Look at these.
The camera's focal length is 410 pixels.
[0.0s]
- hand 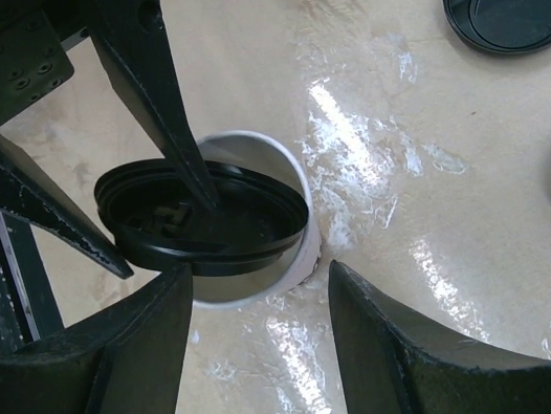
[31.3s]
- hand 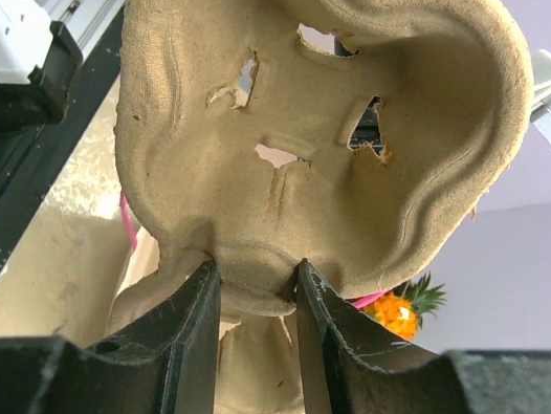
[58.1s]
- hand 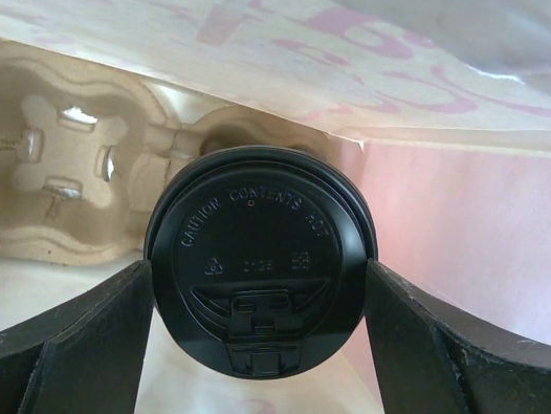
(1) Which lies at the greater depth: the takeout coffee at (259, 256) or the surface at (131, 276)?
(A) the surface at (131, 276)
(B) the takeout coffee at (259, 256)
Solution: (B)
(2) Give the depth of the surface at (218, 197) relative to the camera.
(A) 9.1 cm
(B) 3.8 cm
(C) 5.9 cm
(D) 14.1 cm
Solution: (D)
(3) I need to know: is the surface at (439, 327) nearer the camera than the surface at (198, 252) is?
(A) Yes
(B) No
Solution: (A)
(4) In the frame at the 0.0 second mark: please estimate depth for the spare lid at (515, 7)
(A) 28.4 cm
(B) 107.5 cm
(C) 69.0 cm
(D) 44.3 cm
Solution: (A)
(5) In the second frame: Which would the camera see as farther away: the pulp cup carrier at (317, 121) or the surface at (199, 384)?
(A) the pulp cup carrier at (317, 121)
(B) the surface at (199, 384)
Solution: (A)
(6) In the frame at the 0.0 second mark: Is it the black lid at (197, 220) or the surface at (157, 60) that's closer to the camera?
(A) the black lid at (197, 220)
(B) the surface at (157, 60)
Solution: (B)
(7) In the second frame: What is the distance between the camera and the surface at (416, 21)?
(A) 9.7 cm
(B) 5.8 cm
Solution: (A)
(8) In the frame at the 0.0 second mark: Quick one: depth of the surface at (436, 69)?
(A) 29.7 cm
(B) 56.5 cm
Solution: (A)
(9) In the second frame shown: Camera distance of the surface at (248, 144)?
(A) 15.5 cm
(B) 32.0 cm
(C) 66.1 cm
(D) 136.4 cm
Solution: (A)
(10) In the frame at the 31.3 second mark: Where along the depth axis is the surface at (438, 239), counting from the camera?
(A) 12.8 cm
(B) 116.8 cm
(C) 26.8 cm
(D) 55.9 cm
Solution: (A)
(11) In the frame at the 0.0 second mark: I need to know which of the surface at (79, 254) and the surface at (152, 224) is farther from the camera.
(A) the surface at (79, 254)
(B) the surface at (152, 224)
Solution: (A)
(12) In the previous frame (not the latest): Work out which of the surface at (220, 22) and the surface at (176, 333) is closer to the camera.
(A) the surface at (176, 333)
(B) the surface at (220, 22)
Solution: (A)
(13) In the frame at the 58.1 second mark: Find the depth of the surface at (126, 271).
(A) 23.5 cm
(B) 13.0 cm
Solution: (B)
